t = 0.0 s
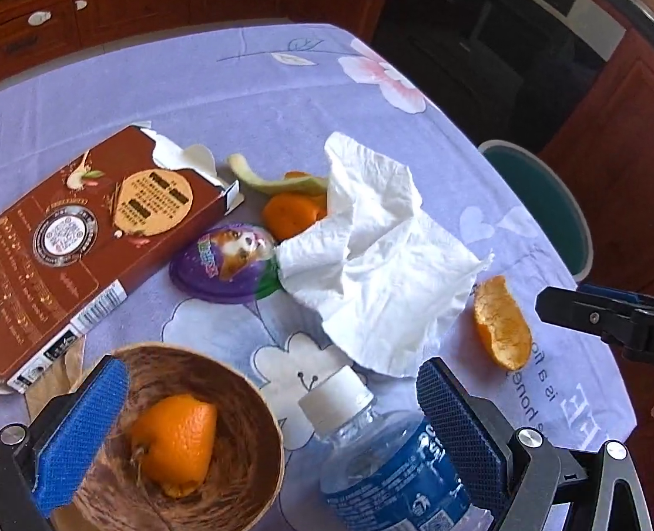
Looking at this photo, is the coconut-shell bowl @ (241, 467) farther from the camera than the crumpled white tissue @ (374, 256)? no
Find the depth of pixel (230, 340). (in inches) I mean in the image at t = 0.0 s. 7.6 in.
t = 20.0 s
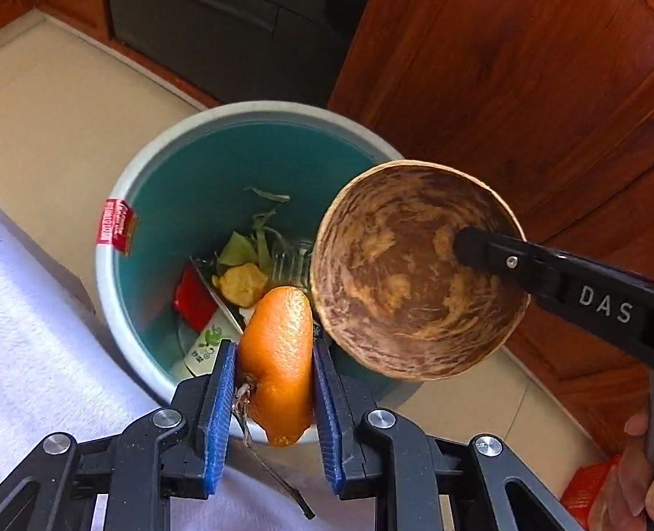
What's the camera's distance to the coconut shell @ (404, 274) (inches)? The depth is 7.3 in.
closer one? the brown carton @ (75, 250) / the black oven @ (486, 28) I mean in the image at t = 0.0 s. Going with the brown carton.
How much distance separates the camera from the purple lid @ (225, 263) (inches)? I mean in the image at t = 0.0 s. Depth: 7.6 in.
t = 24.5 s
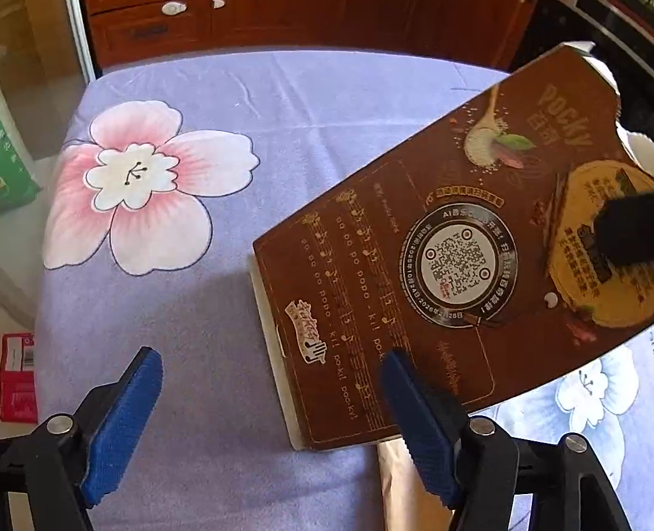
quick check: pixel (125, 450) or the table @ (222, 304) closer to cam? Pixel (125, 450) is closer to the camera.
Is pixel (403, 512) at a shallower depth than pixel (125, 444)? no
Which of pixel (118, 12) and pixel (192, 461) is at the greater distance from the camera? It's pixel (118, 12).
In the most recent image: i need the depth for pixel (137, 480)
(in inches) Close to 4.8 in.
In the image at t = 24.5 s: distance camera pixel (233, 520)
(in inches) Pixel (233, 520) sits about 4.8 in away.
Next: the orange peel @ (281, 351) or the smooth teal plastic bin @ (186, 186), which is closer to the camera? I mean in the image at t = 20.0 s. The orange peel is the nearer one.
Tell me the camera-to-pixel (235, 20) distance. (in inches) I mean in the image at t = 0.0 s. Pixel (235, 20) sits about 45.2 in away.
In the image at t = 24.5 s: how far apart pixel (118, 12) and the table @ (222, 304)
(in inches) Best guess: 47.3 in.
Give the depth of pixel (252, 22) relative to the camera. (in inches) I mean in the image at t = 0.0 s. Pixel (252, 22) sits about 46.9 in away.
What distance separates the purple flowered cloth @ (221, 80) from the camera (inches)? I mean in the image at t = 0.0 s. The camera is 12.0 in from the purple flowered cloth @ (221, 80).
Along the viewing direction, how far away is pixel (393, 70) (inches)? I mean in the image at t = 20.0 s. Its depth is about 15.8 in.
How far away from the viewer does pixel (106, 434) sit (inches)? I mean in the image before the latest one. 4.2 in, roughly.
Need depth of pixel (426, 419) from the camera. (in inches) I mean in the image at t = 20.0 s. Pixel (426, 419) sits about 25.9 in away.
